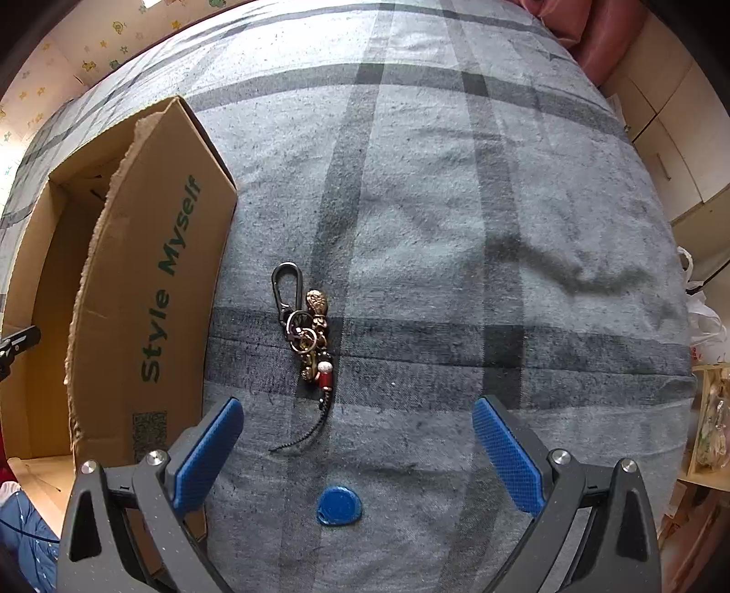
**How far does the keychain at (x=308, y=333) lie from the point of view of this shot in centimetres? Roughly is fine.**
I'd estimate 17 centimetres.

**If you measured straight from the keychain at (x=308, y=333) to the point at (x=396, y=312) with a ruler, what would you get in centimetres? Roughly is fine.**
It comes to 6 centimetres.

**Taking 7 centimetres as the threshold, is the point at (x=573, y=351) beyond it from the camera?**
yes

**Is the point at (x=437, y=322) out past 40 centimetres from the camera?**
no

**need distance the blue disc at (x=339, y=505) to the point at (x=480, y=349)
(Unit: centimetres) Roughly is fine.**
About 13 centimetres apart.

